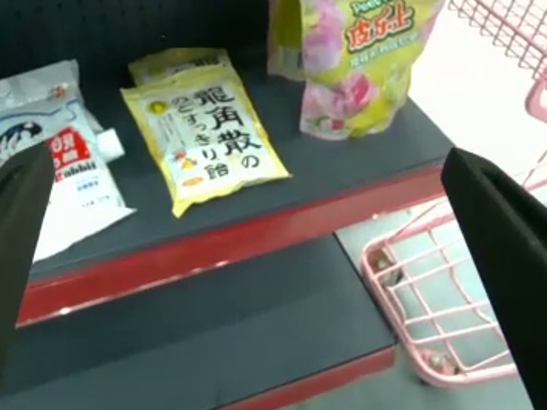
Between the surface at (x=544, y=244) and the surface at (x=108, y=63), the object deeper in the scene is the surface at (x=108, y=63).
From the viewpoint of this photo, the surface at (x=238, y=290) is 90.3 cm away.
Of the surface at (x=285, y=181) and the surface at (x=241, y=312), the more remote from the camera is the surface at (x=241, y=312).
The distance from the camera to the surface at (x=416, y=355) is 85.4 cm.
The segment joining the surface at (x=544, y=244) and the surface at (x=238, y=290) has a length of 81.6 cm.
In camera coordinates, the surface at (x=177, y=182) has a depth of 51.0 cm.
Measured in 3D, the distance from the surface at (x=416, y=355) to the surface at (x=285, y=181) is 45.3 cm.
